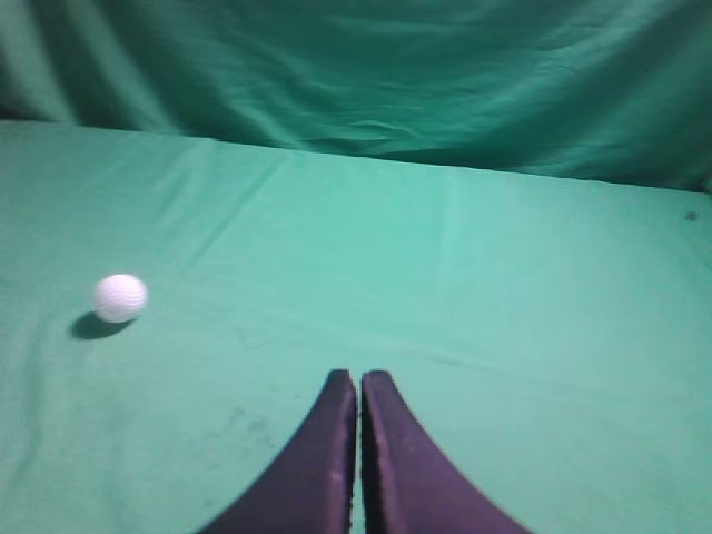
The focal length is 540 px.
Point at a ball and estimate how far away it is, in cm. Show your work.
Location: (122, 294)
Edge pixels: (121, 274), (121, 322)
Size in the image = 322 − 274 = 48 px
True size ≈ 4.0 cm
Distance = focal length × true size ÷ size in the image = 540 × 4.0 ÷ 48 = 45.0 cm
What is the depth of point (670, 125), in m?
0.620
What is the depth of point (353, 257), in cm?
54.5
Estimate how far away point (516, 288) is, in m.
0.505
